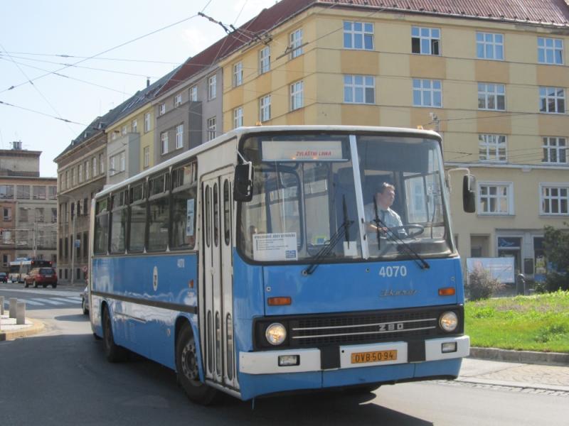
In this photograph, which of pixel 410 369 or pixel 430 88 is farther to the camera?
pixel 430 88

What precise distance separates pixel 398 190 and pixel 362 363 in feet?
5.84

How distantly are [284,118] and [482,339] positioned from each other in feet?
91.0

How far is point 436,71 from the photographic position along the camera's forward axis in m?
40.2

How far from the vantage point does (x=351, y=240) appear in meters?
7.16

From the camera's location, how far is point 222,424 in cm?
759

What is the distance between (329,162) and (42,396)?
508 cm

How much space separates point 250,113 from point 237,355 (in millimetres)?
36431

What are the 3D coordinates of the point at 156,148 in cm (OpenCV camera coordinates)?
(-946, -480, 5522)

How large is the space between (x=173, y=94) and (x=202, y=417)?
47.6 metres

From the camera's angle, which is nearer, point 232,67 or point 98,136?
point 232,67

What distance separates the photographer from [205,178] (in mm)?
8406

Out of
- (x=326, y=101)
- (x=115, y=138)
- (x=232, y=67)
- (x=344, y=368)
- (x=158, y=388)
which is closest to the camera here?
(x=344, y=368)

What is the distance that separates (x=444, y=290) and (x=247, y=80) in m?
37.1

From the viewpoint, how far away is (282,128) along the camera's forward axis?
7.38m

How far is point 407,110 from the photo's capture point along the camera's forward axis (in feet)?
128

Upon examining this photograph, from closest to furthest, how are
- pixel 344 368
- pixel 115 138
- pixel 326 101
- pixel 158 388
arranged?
pixel 344 368, pixel 158 388, pixel 326 101, pixel 115 138

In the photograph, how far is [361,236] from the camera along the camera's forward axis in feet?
23.6

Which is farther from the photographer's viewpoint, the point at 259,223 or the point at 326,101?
the point at 326,101

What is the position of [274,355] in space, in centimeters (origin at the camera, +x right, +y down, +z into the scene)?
(-9, 128, 673)

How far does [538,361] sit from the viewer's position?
1155 centimetres

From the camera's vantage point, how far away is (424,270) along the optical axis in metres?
7.34

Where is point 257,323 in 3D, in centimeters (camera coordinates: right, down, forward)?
(-24, 101, 685)
